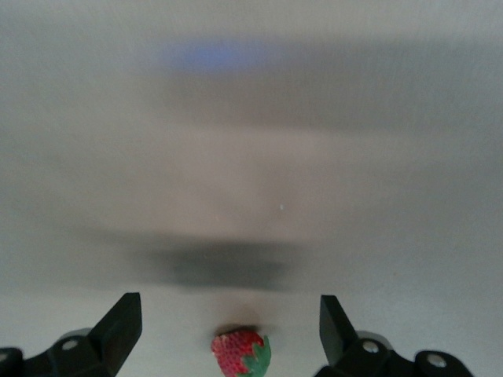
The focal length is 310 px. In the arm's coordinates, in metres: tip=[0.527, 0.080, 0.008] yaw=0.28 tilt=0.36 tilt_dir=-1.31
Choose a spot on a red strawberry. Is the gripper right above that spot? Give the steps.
Red strawberry: pixel (241, 353)
Going straight down, the gripper lands at: (234, 284)
Gap right in the image: about 0.003 m
Gap up in the image: about -0.039 m
Image right, in the arm's axes = (cos(yaw), sin(yaw)) = (cos(0.28), sin(0.28)) = (0.961, 0.276)
Image up, in the arm's axes = (-sin(yaw), cos(yaw)) = (-0.276, 0.961)
Move = gap right * image right + gap up * image up = 0.003 * (0.961, 0.276) + (-0.039) * (-0.276, 0.961) = (0.014, -0.037) m
Target = tip + move = (0.527, 0.080) + (0.014, -0.037) = (0.541, 0.043) m
Length of the move = sqrt(0.014^2 + (-0.037)^2) = 0.040 m
Lined up (within 0.02 m)? 0.040 >= 0.02, so no
